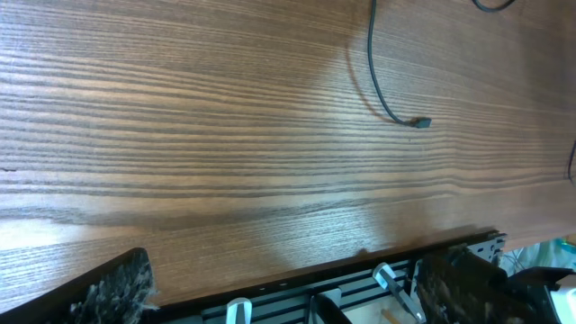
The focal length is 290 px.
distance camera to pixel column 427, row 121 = 391 mm
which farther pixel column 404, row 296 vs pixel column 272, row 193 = pixel column 404, row 296
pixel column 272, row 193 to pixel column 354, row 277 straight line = 169 mm
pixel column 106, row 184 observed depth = 247 mm
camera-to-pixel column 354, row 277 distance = 382 mm
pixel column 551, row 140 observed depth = 552 mm
